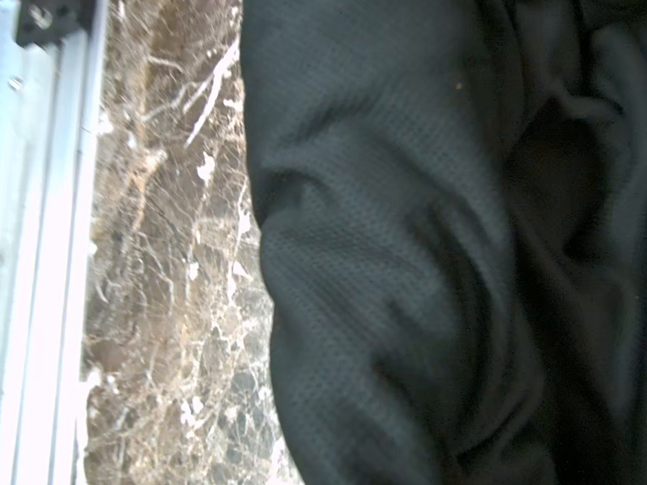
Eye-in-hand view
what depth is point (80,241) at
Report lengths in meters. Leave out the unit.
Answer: 0.262
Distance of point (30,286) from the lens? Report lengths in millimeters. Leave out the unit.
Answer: 273
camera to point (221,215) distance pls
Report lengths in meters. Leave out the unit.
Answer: 0.215
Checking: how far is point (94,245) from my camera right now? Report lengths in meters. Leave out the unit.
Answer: 0.256
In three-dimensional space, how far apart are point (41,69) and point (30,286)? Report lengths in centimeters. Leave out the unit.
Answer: 16.3
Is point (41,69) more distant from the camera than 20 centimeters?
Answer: yes
